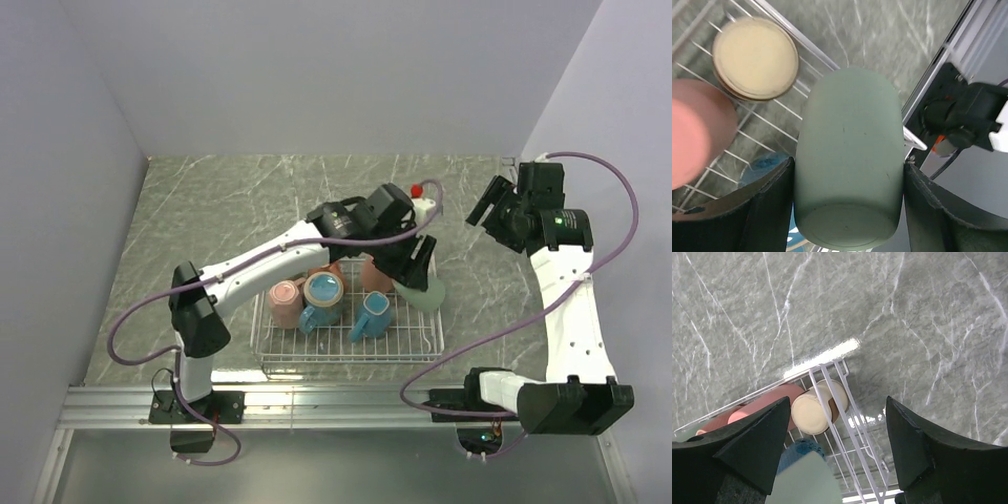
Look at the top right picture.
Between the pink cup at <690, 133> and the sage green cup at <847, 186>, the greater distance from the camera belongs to the pink cup.
